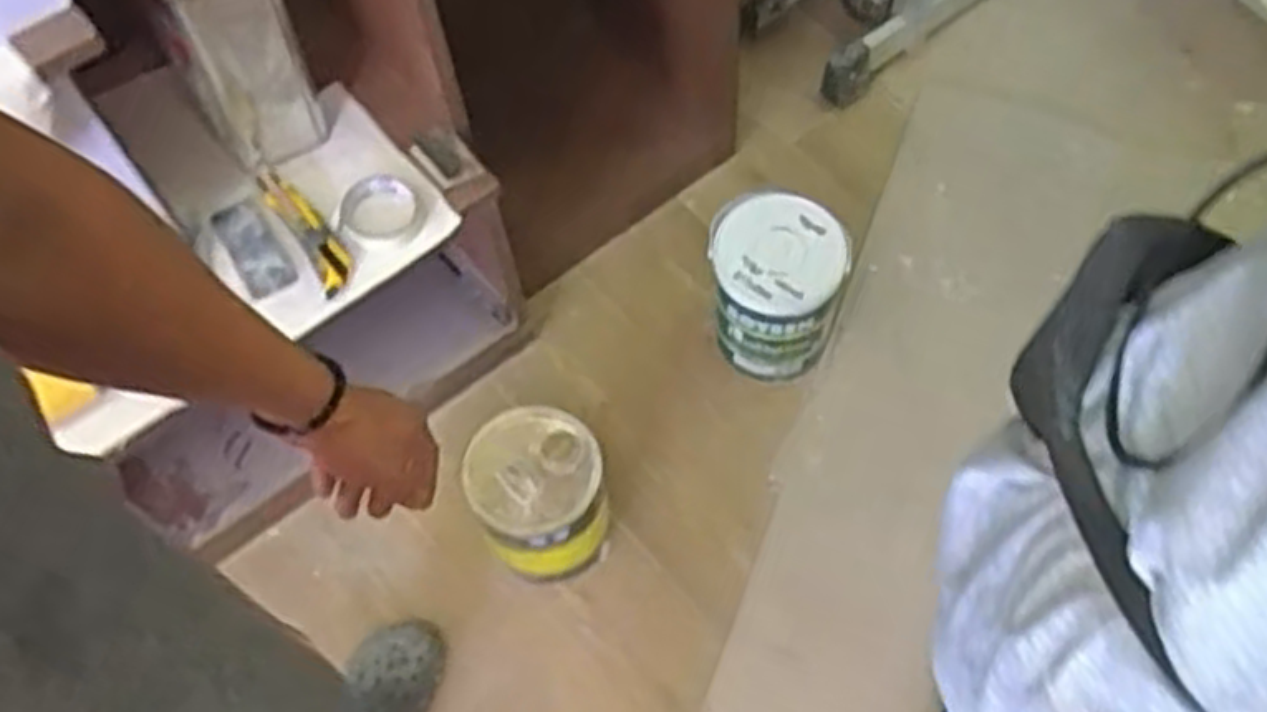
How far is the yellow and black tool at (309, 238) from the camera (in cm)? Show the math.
Opposite edges: (270, 171), (345, 287)
Actual span across the line of sight ≈ 15.3 cm
Apparent span = √((345 − 270)² + (287 − 171)²) = 138 px
Focal length ≈ 1150 px
Depth = focal length × actual span / apparent span = 1150 × 15.3 / 138 = 127.5 cm
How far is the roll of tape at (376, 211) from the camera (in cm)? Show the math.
Opposite edges: (339, 212), (425, 212)
Actual span across the line of sight ≈ 9.5 cm
Apparent span = 425 − 339 = 86 px
Depth = focal length × actual span / apparent span = 1150 × 9.5 / 86 = 127.0 cm
